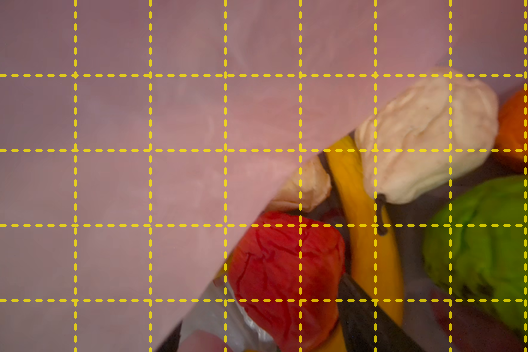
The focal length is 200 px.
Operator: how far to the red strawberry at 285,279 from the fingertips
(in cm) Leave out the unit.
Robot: 2.3
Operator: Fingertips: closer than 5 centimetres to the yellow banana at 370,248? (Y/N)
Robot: N
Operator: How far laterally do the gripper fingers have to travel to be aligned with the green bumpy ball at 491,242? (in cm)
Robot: right: 9.1
